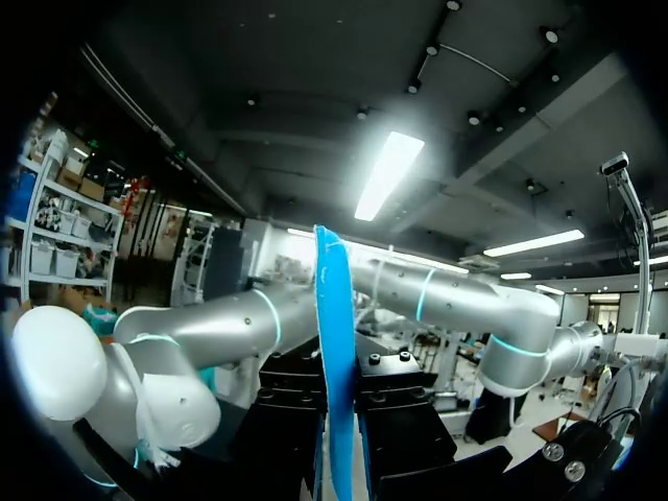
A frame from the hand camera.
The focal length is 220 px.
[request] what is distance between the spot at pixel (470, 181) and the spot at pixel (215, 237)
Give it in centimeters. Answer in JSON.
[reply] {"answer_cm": 253.0}
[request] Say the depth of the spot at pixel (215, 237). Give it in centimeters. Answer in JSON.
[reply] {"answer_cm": 170.6}
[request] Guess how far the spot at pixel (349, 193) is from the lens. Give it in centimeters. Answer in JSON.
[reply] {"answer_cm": 345.5}
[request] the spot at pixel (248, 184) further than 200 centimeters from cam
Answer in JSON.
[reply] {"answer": true}
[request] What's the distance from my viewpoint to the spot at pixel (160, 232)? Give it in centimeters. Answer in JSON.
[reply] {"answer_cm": 324.2}
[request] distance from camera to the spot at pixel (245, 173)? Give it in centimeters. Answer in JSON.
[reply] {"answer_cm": 337.2}
